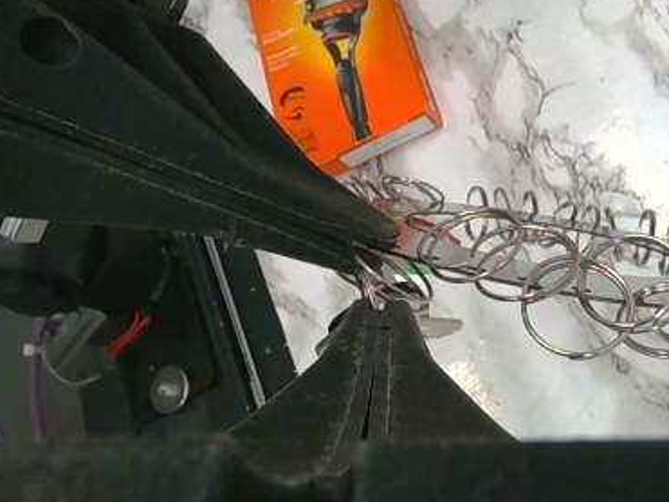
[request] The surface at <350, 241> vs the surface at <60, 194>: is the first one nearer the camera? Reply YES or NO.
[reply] NO
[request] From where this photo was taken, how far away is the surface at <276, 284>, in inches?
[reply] 18.2 inches
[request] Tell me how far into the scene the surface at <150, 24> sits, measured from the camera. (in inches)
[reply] 6.8 inches
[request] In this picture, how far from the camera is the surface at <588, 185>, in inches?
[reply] 14.8 inches
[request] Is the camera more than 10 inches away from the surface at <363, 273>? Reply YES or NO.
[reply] NO
